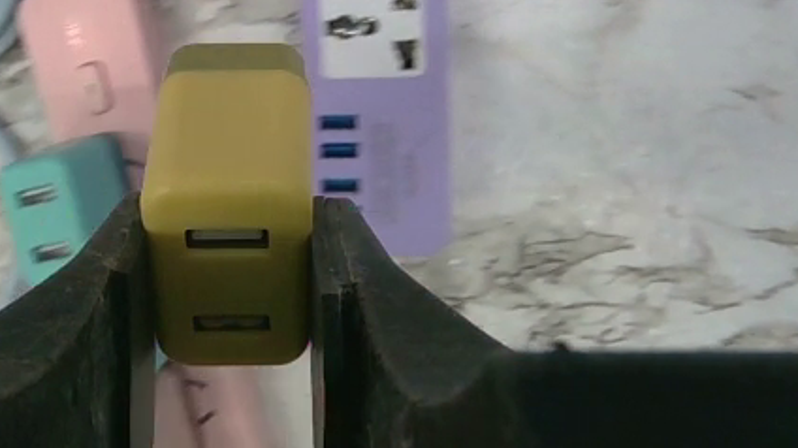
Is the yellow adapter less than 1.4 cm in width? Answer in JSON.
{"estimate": false}
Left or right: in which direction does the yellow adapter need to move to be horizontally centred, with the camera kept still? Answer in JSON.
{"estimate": "right"}
